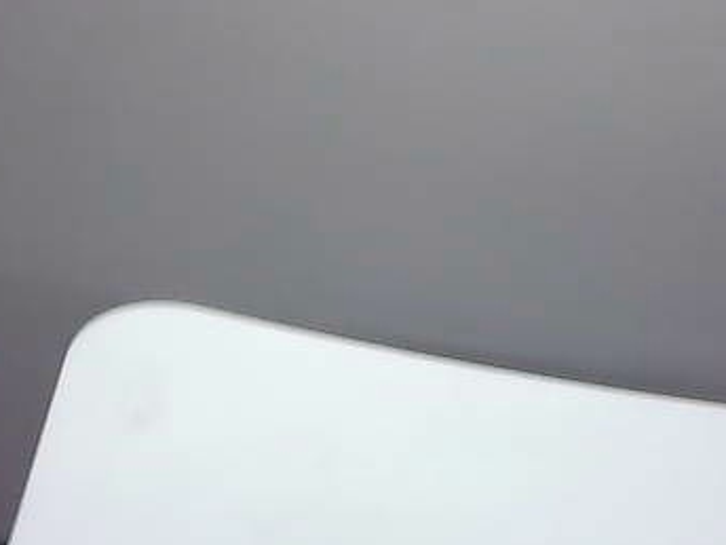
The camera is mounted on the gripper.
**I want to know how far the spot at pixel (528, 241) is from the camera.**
34.7 in

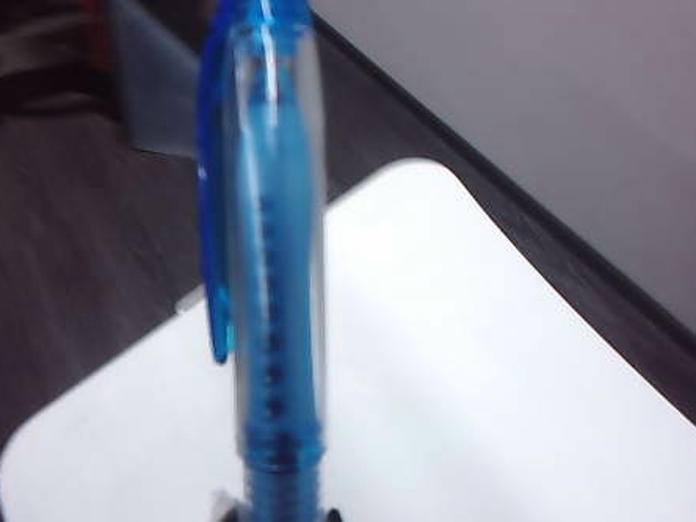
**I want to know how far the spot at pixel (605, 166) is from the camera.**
42.3 in

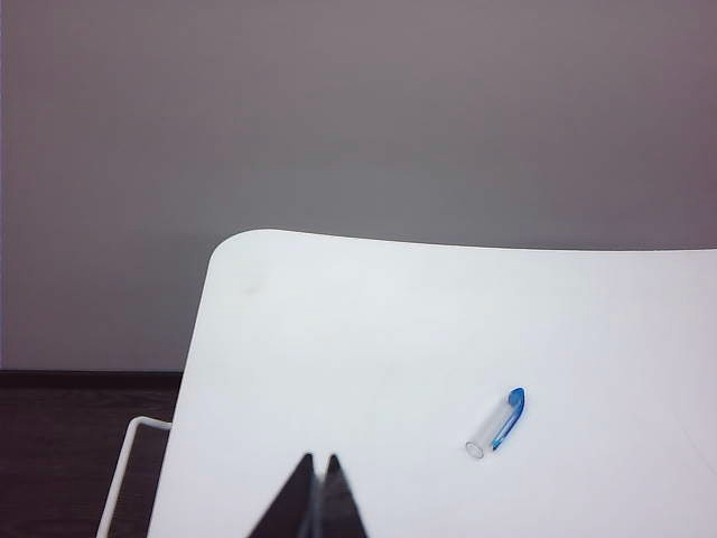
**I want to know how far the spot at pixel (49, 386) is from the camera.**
42.8 in

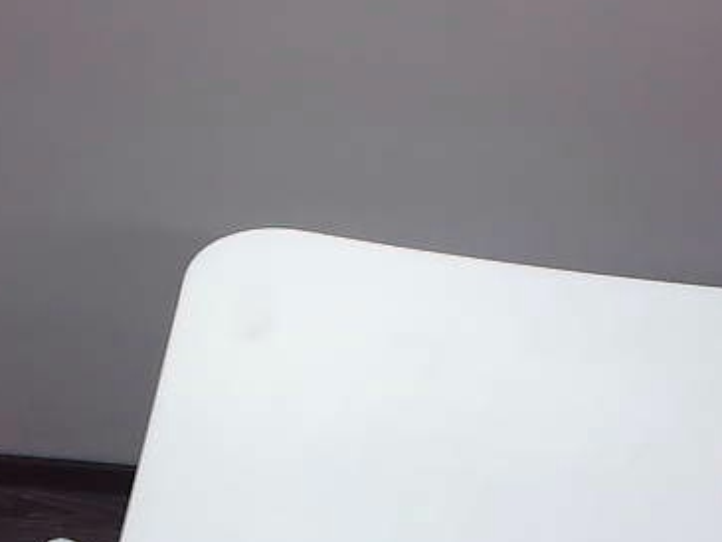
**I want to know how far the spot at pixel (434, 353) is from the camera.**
16.6 in

